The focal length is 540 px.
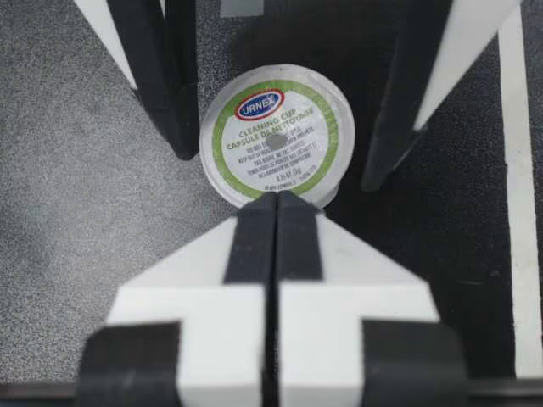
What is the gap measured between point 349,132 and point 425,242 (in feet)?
0.163

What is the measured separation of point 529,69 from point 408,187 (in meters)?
0.064

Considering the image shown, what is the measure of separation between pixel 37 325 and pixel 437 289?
0.149 m

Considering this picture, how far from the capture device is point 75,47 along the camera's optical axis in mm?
230

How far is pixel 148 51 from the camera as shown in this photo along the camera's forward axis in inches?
4.93

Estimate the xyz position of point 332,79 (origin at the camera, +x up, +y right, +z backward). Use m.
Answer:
(0.051, 0.024, -0.208)

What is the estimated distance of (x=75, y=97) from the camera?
0.225m

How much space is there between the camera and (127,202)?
211mm

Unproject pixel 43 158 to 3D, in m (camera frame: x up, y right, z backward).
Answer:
(0.022, -0.092, -0.221)

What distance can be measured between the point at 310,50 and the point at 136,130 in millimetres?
76

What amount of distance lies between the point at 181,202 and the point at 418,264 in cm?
9.1

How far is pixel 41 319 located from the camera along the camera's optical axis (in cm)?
20.6

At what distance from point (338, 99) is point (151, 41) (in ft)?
0.241

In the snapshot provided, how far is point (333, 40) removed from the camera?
0.212 m

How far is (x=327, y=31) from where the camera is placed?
0.698 ft

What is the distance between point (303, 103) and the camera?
7.02 inches

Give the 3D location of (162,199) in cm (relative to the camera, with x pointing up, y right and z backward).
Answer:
(0.4, -4.1, -20.9)

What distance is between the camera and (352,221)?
19.6 centimetres
